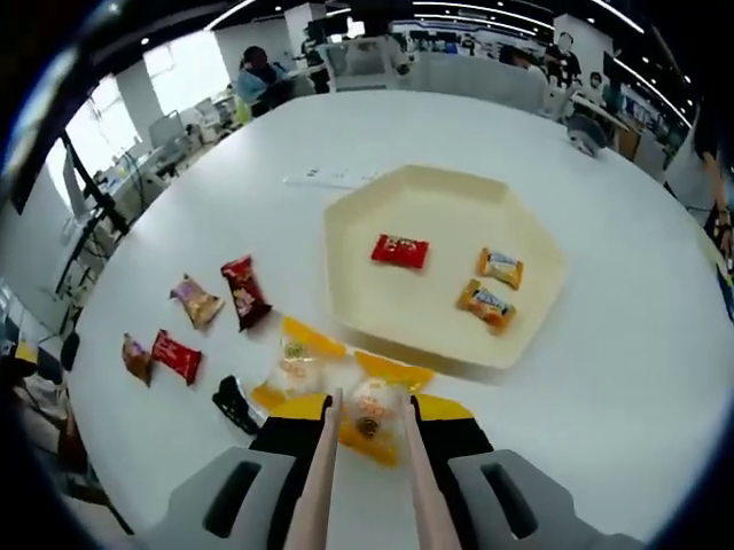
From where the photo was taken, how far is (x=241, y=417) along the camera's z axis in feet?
0.459

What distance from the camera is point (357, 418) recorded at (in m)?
0.131

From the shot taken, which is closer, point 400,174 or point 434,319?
point 434,319

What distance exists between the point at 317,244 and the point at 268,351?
11.2 centimetres

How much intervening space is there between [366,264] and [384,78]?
1.645 metres

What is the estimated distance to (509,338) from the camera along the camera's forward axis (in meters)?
0.157

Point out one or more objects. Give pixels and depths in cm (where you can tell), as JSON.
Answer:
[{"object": "white table", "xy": [618, 344]}, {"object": "cream hexagonal tray", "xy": [442, 205], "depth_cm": 23.9}, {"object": "red packet", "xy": [399, 251], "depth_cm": 19.9}, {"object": "black packet", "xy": [235, 401], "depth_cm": 14.7}]

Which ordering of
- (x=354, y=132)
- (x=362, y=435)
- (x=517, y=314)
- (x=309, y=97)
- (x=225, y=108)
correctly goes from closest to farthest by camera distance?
(x=362, y=435) < (x=517, y=314) < (x=354, y=132) < (x=309, y=97) < (x=225, y=108)

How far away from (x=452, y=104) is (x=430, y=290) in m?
0.593

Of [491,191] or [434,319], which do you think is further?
[491,191]

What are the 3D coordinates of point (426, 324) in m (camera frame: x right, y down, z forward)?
(0.039, 0.030, 0.171)

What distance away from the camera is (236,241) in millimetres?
254

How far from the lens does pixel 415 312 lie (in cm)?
17.7

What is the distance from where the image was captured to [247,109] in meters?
2.556

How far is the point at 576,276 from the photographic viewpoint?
181 millimetres

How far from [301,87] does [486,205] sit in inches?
89.53

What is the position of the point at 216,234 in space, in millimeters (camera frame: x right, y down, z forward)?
(-206, -65, 270)

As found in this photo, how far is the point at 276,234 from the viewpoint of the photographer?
25.1 cm
